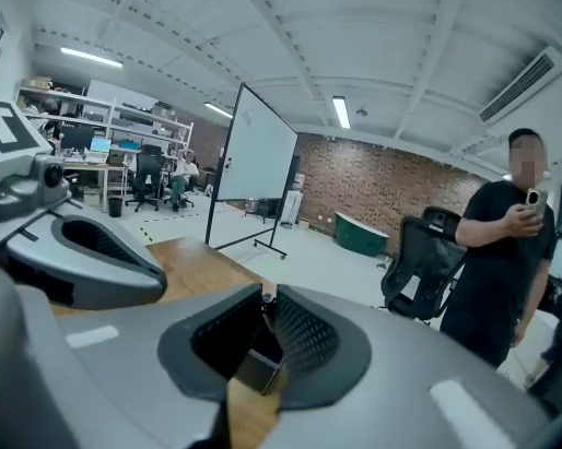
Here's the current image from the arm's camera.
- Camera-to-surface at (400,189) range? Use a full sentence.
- The range from the camera to the surface at (400,189) is 349 centimeters.
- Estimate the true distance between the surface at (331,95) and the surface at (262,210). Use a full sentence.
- The distance of the surface at (331,95) from the surface at (262,210) is about 314 centimeters.
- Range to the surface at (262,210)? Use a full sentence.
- The distance from the camera to the surface at (262,210) is 432 centimeters.
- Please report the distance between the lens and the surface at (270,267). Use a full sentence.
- The surface at (270,267) is at a depth of 219 centimeters.
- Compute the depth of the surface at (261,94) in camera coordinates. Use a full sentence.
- The distance between the lens and the surface at (261,94) is 315 centimeters.
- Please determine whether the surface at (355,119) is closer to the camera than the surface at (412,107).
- No
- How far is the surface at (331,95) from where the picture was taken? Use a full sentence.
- Seen from the camera, the surface at (331,95) lies at a depth of 266 centimeters.
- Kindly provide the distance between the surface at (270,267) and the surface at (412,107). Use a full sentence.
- The estimated distance from the surface at (412,107) to the surface at (270,267) is 333 centimeters.
